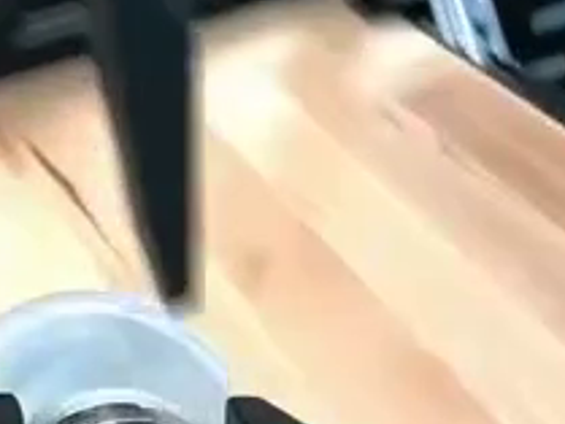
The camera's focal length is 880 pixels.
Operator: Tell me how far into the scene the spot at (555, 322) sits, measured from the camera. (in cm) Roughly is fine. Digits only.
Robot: 35
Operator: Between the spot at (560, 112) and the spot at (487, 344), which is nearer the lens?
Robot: spot at (487, 344)
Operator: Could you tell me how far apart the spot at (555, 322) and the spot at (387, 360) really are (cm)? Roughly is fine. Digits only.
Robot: 6
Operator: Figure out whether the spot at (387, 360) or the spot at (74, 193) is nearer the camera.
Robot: spot at (387, 360)
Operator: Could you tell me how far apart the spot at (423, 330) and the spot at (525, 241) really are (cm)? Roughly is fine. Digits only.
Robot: 7
